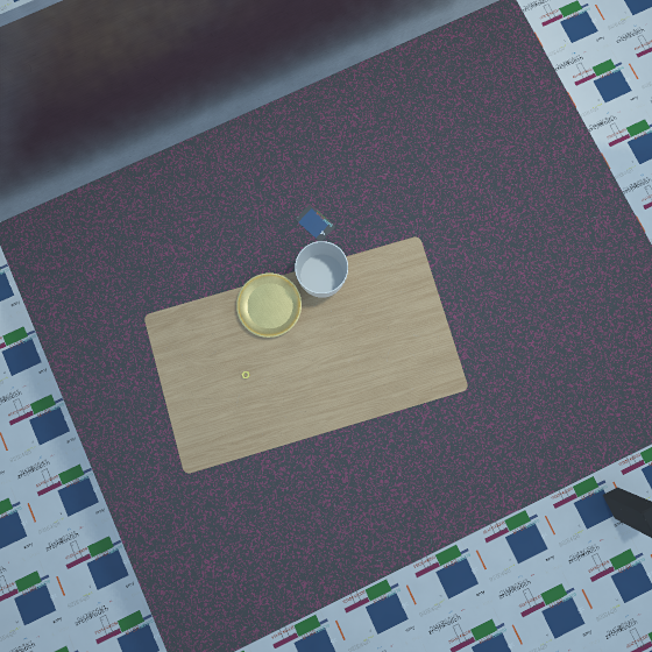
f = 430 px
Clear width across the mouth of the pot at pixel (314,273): 114 millimetres
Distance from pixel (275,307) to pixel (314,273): 127 millimetres
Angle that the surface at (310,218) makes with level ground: 0 degrees
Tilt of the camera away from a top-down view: 5 degrees
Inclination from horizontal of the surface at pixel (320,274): 0 degrees
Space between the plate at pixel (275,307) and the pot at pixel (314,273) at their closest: 12 millimetres
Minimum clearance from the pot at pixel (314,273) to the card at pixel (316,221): 31 millimetres
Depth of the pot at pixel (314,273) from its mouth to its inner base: 87 millimetres
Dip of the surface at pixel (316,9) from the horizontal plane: 90 degrees
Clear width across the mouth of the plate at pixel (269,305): 147 millimetres
